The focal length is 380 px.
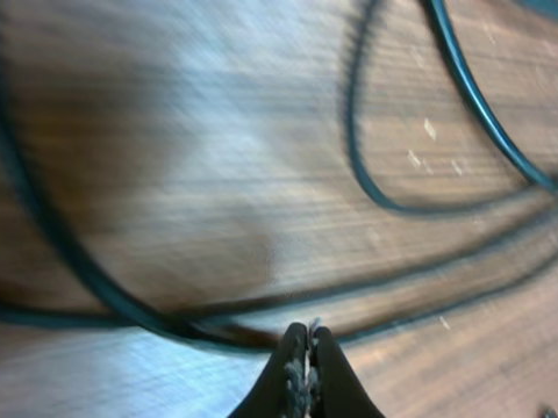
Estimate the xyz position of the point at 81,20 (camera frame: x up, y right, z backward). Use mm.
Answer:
(37, -38, -77)

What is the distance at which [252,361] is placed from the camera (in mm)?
115

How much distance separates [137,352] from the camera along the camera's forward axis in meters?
0.101

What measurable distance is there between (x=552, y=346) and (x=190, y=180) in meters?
0.206

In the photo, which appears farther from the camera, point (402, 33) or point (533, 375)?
point (533, 375)

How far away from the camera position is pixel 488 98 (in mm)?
121

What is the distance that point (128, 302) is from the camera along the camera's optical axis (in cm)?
9.6

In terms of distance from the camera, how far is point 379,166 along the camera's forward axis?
11.3 centimetres

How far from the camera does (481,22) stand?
111 millimetres

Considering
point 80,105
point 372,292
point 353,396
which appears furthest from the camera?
point 372,292

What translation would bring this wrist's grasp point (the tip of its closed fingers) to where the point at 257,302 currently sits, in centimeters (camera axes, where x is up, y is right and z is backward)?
(0.7, -1.4, -1.5)

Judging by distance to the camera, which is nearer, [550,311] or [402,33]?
[402,33]

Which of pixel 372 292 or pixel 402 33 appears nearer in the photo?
pixel 402 33

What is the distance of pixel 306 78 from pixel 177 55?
0.032m

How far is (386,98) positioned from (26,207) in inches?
3.63

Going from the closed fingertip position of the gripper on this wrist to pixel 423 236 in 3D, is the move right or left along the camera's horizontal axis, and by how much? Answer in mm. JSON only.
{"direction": "right", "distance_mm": 43}

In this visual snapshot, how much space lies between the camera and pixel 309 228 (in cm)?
11.0

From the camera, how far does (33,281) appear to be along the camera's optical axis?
87 mm

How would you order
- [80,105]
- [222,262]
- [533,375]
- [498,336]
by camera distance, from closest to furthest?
1. [80,105]
2. [222,262]
3. [498,336]
4. [533,375]

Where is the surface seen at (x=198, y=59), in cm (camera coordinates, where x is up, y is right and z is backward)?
(3.3, -1.8, -8.6)

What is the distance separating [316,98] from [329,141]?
0.012 metres

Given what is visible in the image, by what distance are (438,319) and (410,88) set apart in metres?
0.090

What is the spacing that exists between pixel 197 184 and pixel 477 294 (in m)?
0.122

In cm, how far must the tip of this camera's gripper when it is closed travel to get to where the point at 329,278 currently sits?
2.7

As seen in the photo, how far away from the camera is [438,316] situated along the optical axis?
5.62 inches

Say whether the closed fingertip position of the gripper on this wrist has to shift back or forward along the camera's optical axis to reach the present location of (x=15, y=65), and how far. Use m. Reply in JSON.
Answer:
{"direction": "back", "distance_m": 0.019}

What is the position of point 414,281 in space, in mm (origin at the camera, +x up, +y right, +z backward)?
(-26, 49, -132)
